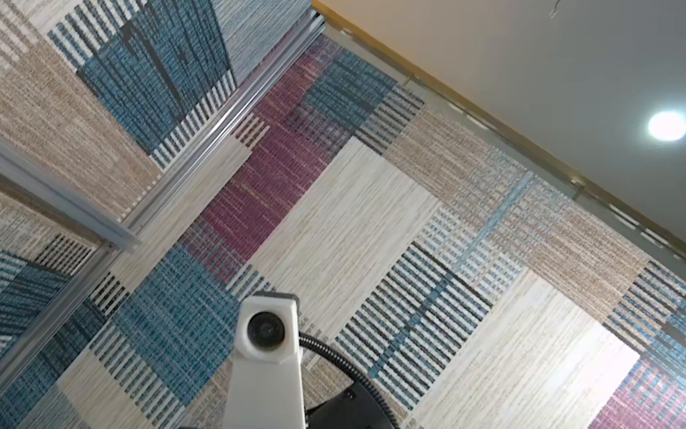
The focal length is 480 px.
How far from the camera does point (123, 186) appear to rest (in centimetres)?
79.7

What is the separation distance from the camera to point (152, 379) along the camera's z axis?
0.812 m

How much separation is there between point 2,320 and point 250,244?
451mm

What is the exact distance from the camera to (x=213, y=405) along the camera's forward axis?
0.802m

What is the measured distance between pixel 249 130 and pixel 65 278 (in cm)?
44.3

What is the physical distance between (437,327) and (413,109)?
14.96 inches

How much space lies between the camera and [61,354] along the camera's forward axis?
2.682 ft

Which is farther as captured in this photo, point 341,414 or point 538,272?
point 538,272

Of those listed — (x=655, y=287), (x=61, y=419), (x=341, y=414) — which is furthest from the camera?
(x=655, y=287)

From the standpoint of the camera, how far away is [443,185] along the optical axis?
90.9 cm

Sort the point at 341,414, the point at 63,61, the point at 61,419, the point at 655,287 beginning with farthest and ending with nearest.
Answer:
the point at 655,287 > the point at 61,419 > the point at 63,61 > the point at 341,414

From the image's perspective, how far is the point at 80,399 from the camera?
2.620ft

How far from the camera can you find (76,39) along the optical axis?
53.6 centimetres

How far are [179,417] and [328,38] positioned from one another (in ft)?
2.439

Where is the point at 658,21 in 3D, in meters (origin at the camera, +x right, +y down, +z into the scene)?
(0.703, -0.417, 1.279)

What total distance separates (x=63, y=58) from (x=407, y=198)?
0.598 metres

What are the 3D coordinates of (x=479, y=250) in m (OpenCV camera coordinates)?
(0.219, 0.057, 0.879)

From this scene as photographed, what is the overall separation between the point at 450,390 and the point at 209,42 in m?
0.656

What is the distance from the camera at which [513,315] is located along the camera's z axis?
0.854 metres

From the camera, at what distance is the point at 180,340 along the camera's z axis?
0.830 m

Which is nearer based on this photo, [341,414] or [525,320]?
[341,414]

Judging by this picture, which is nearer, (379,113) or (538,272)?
(538,272)

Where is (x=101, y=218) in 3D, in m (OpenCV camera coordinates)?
(-0.387, 0.006, 0.703)
